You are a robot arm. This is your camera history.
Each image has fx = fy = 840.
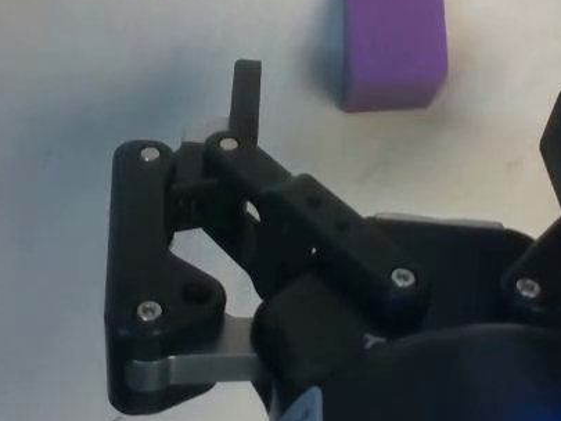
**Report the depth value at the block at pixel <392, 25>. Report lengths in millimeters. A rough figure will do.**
approx. 249 mm

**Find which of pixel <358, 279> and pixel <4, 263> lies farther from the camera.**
pixel <4, 263>

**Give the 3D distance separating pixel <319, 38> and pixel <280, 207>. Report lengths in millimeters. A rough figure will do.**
approx. 128 mm

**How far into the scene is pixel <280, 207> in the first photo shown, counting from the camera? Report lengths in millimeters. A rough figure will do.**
approx. 156 mm

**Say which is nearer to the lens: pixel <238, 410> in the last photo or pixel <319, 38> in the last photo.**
pixel <319, 38> in the last photo

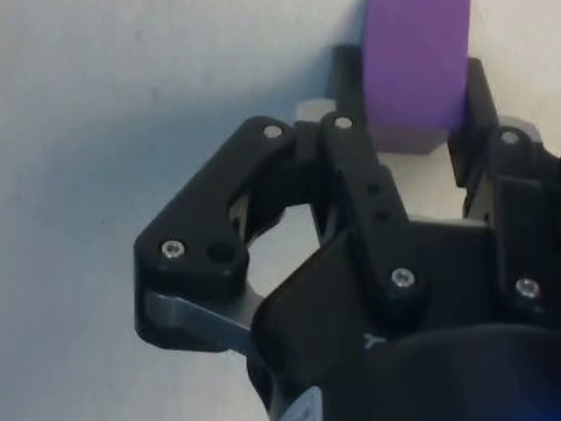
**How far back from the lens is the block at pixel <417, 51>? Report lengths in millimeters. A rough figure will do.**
approx. 233 mm

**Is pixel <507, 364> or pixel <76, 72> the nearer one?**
pixel <507, 364>

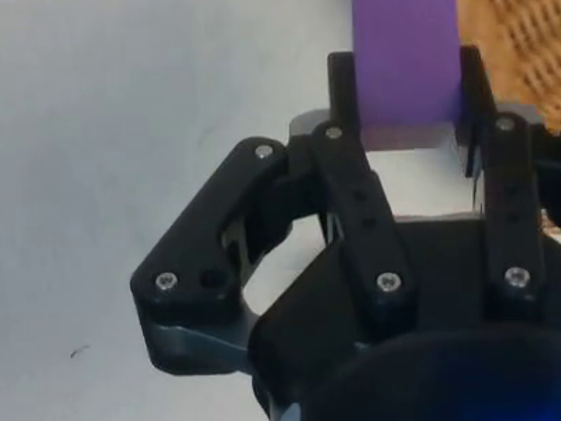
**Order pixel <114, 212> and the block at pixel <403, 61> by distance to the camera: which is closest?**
the block at pixel <403, 61>

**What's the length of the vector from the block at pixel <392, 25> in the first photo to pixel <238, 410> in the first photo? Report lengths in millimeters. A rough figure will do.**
approx. 201 mm

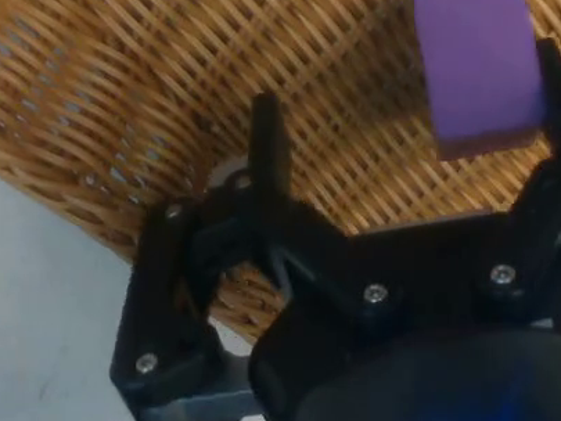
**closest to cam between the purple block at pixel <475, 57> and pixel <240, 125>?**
the purple block at pixel <475, 57>

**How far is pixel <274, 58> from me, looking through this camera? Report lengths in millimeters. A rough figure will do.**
approx. 271 mm

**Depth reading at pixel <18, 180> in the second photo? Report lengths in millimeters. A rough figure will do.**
approx. 270 mm

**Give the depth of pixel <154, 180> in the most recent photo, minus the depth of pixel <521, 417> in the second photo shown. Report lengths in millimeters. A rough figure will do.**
152 mm

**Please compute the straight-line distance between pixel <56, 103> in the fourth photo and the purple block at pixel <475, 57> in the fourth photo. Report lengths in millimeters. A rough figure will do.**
approx. 118 mm

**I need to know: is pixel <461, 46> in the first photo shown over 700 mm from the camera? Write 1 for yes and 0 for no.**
0

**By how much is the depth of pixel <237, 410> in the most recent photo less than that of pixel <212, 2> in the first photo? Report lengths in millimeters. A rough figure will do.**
111 mm

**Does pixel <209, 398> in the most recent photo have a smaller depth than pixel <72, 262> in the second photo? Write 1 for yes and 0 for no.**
1

